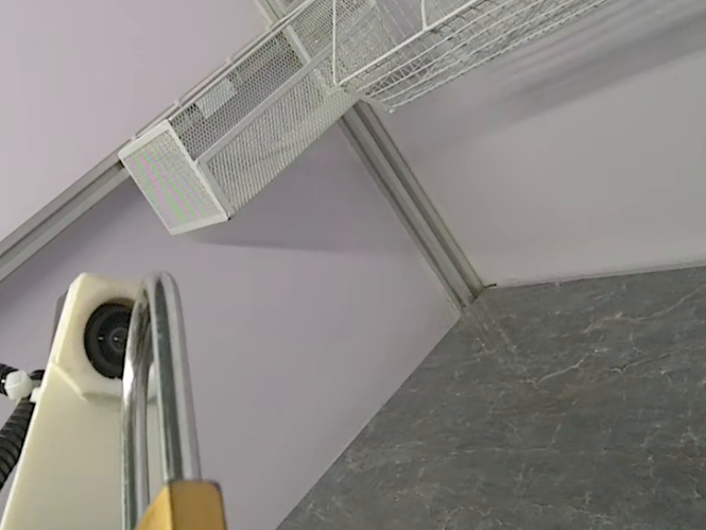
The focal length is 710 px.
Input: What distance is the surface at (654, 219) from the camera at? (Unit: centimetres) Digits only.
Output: 75.8
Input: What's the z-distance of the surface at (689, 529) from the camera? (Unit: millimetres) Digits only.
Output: 483
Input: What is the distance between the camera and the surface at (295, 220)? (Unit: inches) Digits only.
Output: 34.3
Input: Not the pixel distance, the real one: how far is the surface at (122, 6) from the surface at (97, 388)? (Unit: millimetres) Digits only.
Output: 696
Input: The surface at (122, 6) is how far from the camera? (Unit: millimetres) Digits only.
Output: 777
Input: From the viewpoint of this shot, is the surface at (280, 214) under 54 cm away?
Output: No
